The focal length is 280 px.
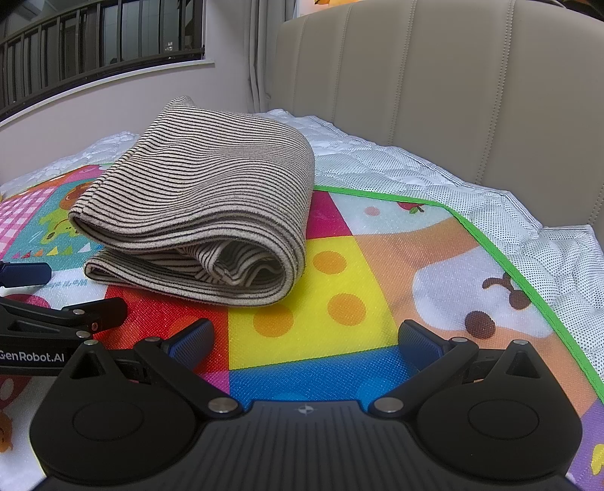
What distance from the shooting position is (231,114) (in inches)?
9.08

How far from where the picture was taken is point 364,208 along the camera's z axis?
253 mm

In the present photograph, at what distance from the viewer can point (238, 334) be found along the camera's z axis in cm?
14.8

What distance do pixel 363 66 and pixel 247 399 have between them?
23.85 inches

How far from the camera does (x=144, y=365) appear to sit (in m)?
0.071

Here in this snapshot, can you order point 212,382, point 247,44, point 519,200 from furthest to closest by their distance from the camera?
point 247,44, point 519,200, point 212,382

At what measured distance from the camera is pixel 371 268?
18.9cm

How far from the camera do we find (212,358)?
133 millimetres

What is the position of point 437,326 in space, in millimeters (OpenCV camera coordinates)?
(79, 43, 148)

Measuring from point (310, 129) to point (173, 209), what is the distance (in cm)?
48.6

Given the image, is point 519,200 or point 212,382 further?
point 519,200

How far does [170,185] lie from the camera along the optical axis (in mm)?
165

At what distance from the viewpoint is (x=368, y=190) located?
0.965ft

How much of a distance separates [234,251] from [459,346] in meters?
0.111

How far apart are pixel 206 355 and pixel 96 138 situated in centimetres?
176.0

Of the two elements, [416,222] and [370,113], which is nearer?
[416,222]

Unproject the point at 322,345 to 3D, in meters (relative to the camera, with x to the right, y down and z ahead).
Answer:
(0.010, 0.049, 0.143)

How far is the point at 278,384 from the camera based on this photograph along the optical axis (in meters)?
0.124

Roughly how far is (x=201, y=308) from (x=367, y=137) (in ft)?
1.619

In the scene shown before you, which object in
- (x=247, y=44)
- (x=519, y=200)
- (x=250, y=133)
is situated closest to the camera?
(x=250, y=133)

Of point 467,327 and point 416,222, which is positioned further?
point 416,222

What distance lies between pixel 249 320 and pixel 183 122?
0.588ft

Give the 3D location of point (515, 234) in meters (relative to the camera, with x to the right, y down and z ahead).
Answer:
(0.230, -0.022, 0.237)
